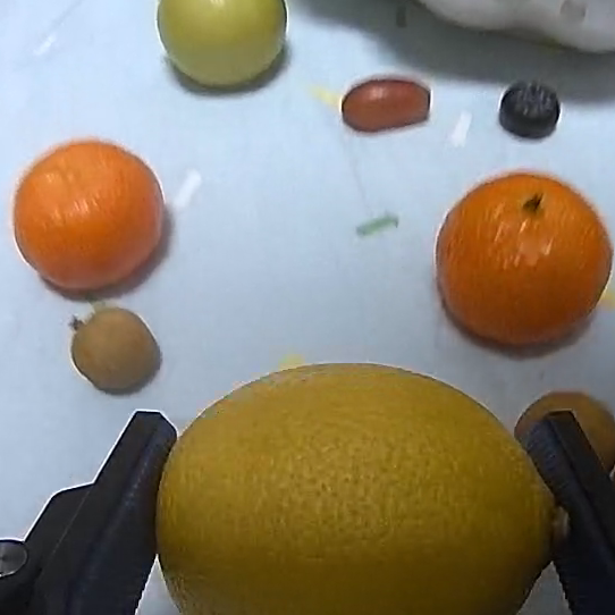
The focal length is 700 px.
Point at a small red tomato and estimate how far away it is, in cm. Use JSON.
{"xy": [386, 104], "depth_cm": 23.6}
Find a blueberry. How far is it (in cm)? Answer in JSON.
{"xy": [531, 107], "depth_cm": 23.4}
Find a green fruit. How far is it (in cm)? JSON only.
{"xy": [221, 22], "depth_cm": 23.1}
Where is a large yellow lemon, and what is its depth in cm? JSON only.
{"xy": [350, 524], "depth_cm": 7.7}
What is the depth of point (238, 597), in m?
0.080
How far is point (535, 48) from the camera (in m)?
0.268
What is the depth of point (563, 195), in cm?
17.7
